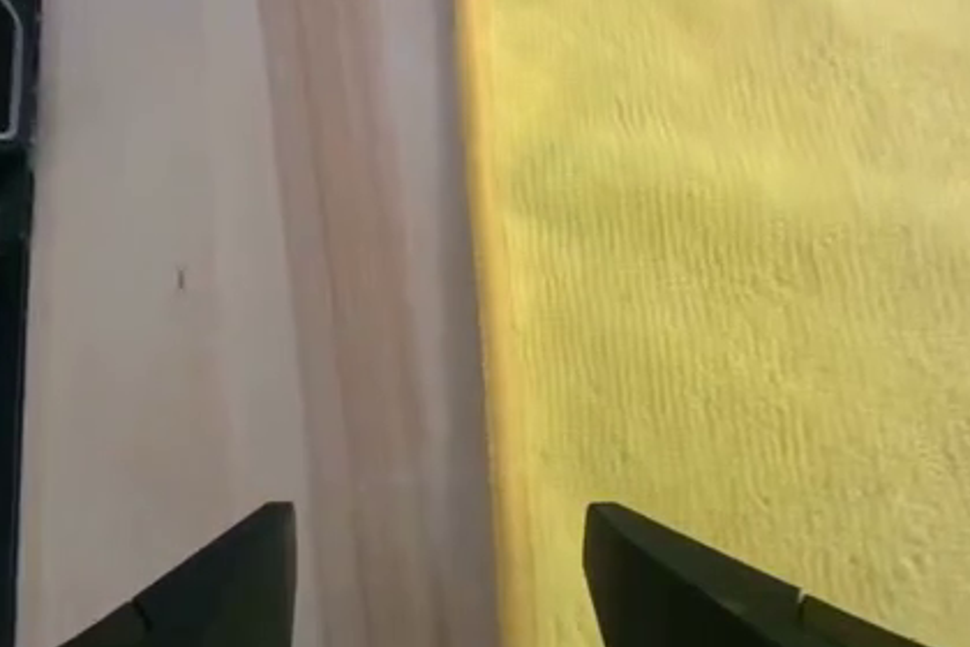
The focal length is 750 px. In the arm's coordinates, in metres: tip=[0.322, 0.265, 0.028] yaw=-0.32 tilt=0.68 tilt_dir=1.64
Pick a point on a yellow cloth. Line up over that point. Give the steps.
Yellow cloth: at (800, 179)
Going straight down, the gripper lands at: (498, 553)
Error right in the image ≈ 0.061 m
Error up in the image ≈ 0.073 m
Image right, in the arm's axes = (cos(yaw), sin(yaw)) = (cos(-0.32), sin(-0.32)) = (0.949, -0.315)
Image up, in the arm's axes = (-sin(yaw), cos(yaw)) = (0.315, 0.949)
Move = error right × image right + error up × image up = 0.061 × (0.949, -0.315) + 0.073 × (0.315, 0.949) = (0.081, 0.050) m
Goal = tip + move = (0.322, 0.265) + (0.081, 0.050) = (0.403, 0.315) m
Distance to move = √(0.081² + 0.050²) = 0.095 m
Lined up before moving (within 0.02 m)? 0.095 ≥ 0.02, so no
